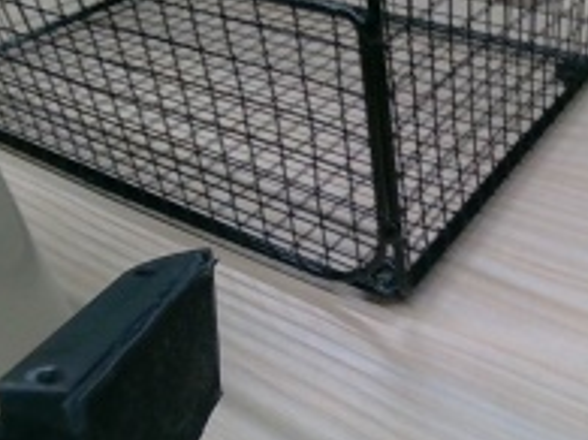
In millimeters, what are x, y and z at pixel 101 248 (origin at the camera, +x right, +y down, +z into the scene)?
(-73, 11, 271)

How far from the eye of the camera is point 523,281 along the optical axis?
0.722 feet

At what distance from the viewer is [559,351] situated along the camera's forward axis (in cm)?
19.5

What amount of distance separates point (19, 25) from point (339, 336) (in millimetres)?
371

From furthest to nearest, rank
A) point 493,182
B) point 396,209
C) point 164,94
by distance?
1. point 164,94
2. point 493,182
3. point 396,209

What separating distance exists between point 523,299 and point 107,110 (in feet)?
0.802

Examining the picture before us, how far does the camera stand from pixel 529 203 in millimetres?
252

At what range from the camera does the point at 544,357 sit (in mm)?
194

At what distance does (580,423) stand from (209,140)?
215 mm

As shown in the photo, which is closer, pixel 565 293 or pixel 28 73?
pixel 565 293

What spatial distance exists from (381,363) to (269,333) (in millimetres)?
40

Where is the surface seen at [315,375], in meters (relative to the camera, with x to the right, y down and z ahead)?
(0.007, 0.048, 0.204)

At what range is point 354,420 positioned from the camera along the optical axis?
18.9 cm

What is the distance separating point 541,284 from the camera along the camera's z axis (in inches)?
8.57

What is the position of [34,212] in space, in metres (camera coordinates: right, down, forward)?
(-0.107, -0.003, 0.299)

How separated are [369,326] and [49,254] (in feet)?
0.440

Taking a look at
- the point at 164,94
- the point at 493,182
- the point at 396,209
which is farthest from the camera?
the point at 164,94

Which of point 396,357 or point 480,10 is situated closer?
point 396,357

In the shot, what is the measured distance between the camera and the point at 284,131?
12.68 inches

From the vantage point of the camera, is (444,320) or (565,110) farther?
(565,110)

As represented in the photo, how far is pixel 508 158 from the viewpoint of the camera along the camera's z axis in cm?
26.6

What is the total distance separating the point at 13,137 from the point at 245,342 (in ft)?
0.607

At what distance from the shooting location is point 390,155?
17.8 centimetres
